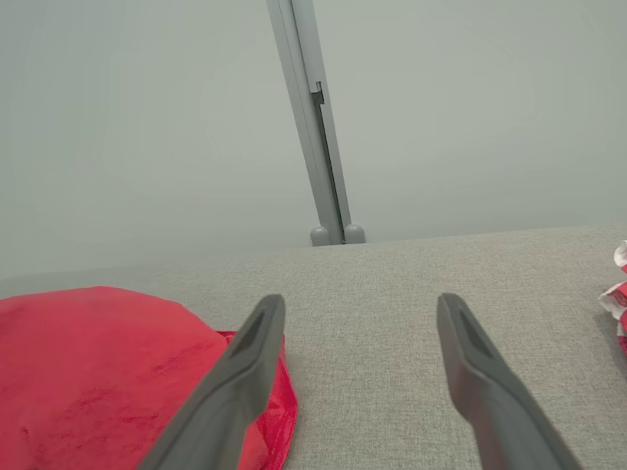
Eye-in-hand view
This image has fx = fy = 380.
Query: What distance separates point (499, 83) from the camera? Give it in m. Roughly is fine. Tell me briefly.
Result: Around 0.58m.
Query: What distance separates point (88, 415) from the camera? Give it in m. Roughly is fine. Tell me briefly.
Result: Around 0.19m.
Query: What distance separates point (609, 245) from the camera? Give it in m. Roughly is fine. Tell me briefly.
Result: Around 0.33m.
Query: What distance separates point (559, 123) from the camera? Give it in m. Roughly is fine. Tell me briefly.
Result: Around 0.59m.
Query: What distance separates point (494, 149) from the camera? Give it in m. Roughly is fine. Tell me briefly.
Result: Around 0.63m.
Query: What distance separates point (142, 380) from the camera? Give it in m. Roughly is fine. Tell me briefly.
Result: Around 0.21m.
